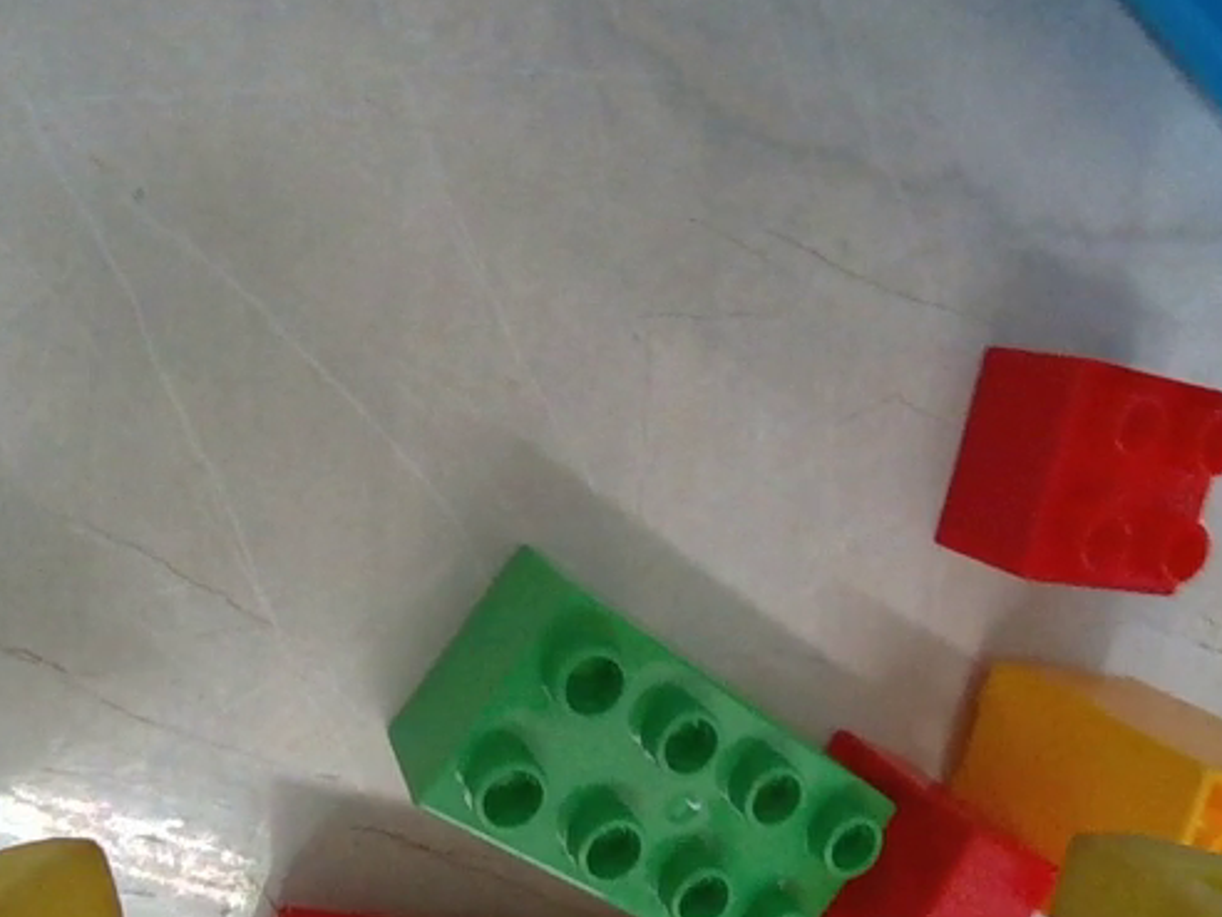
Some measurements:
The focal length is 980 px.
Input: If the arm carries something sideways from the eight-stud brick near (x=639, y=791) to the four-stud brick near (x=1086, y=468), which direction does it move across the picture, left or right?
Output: right
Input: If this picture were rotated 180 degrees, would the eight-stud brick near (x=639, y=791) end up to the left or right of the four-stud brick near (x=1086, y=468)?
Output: right
